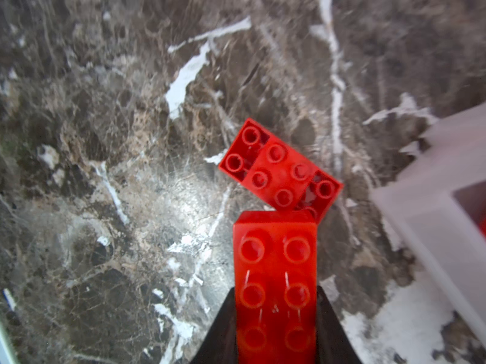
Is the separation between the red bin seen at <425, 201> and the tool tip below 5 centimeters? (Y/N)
N.
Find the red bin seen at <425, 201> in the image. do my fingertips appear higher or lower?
Lower.
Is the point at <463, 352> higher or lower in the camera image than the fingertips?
Lower.
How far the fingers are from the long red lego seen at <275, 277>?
2.7 centimeters.
